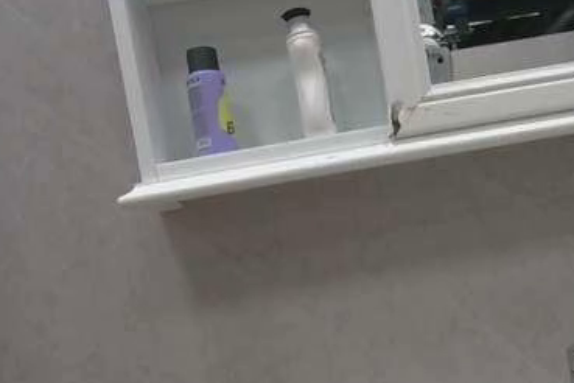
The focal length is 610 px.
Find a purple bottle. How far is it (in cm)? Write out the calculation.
Location: (206, 81)
Opposite edges: (203, 47), (217, 152)
Span in pixels = √((217 − 203)² + (152 − 47)²) = 106 px
Real span ≈ 11.5 cm
Depth = focal length × real span ÷ span in pixels = 610 × 11.5 ÷ 106 = 66.2 cm
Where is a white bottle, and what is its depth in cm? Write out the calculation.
Location: (302, 39)
Opposite edges: (297, 8), (321, 135)
Span in pixels = √((321 − 297)² + (135 − 8)²) = 129 px
Real span ≈ 14.4 cm
Depth = focal length × real span ÷ span in pixels = 610 × 14.4 ÷ 129 = 68.1 cm
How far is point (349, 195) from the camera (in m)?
0.758
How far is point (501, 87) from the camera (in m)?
0.646
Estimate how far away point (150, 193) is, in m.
0.631
